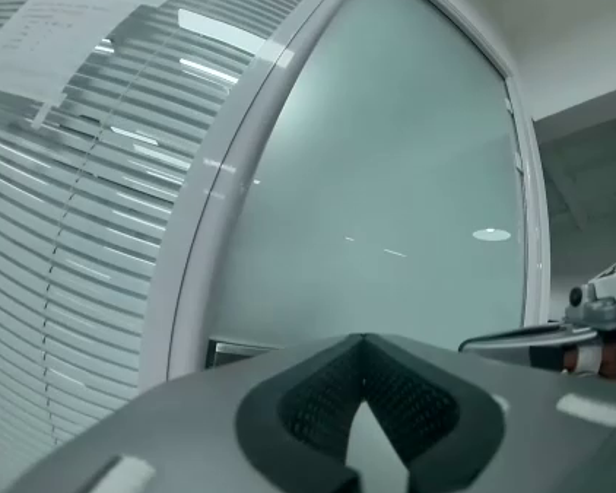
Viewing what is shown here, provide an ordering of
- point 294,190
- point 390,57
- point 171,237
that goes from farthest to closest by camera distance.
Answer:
point 390,57 > point 294,190 > point 171,237

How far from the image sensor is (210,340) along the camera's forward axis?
264mm

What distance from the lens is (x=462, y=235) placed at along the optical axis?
1.354 ft

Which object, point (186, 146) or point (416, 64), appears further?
point (416, 64)

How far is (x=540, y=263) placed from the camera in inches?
18.75

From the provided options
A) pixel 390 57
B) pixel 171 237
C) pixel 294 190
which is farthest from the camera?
pixel 390 57

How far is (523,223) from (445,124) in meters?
0.472

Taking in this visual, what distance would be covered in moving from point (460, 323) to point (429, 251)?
19.0 cm

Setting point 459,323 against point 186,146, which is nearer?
point 186,146

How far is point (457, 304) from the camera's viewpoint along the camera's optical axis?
397 millimetres

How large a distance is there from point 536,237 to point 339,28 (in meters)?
0.870

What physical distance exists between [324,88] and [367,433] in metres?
0.612

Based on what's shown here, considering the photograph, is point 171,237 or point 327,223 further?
point 327,223

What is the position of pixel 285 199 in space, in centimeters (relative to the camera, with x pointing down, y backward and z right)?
(-6.6, -31.0, -3.3)

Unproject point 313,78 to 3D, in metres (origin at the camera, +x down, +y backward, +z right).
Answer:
(-0.295, -0.330, -0.005)

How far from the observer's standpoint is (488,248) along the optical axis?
44.3 cm

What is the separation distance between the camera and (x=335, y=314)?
0.322 metres

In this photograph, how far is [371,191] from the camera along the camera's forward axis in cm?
35.0

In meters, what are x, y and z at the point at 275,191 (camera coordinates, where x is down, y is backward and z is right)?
(-0.075, -0.306, -0.047)

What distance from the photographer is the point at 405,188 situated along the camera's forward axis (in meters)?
0.372

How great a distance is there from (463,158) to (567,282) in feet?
17.280

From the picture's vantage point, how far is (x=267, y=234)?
11.87 inches

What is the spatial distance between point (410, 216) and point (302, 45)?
359 mm
